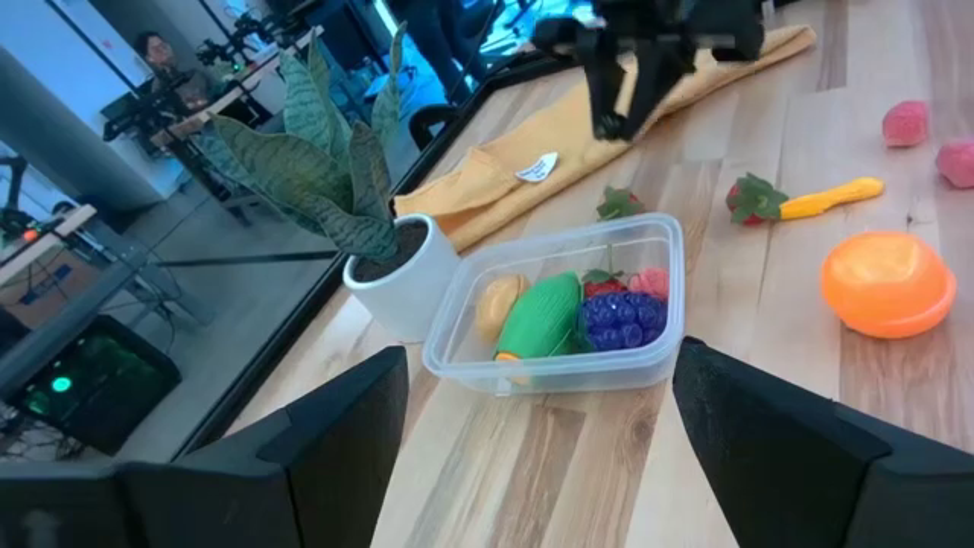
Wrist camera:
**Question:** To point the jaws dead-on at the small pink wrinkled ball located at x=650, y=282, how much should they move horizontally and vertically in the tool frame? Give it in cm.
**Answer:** 9.6 cm to the right; 5.9 cm down

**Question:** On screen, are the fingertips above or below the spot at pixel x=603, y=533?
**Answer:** above

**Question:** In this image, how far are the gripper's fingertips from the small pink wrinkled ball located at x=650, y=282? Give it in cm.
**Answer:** ~24.3 cm

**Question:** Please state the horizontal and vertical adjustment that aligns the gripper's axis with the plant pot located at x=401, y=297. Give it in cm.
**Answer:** 8.6 cm to the left; 9.8 cm down

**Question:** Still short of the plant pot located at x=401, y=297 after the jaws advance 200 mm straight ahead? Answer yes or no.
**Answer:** yes

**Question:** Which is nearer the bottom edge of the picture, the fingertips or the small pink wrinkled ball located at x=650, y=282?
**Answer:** the fingertips

